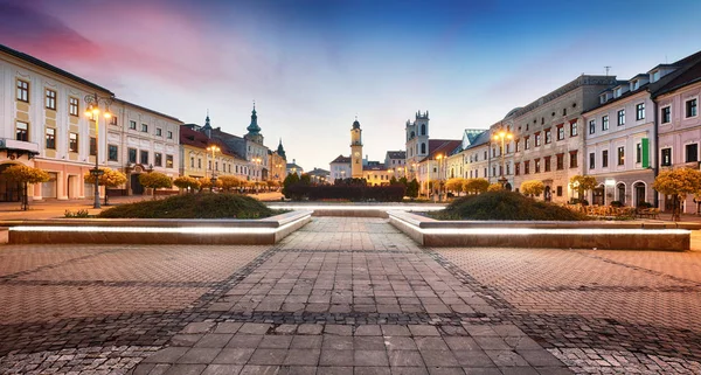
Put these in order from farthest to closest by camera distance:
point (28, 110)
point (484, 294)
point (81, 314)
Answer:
point (28, 110), point (484, 294), point (81, 314)

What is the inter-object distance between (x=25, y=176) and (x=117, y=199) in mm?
16085

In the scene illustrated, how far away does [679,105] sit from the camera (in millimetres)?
23844

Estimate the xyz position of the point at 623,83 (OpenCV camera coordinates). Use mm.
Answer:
(26737, -10191, 31781)

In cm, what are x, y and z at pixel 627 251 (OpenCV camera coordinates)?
(816, 189, 953)

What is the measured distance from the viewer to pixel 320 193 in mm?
31406

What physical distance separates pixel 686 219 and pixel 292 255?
2477cm

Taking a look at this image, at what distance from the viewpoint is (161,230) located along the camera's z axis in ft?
32.6

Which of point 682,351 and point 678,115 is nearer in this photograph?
point 682,351

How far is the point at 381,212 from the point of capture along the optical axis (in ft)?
67.9

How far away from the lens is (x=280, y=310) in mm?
4609

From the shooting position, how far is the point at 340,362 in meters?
3.21

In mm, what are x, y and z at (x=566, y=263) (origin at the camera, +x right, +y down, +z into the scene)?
(5211, 1836, 7840)

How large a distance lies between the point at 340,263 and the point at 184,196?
829 cm

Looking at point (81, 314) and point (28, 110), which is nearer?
point (81, 314)

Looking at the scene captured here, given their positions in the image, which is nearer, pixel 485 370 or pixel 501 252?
pixel 485 370

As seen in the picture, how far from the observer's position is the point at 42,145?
2998 cm

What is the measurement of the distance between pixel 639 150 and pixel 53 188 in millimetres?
53482

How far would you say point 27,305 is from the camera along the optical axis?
186 inches

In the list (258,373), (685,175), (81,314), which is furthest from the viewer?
(685,175)

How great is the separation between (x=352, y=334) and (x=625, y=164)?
35275 mm

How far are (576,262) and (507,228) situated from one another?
7.26 feet

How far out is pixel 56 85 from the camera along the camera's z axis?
31.2m
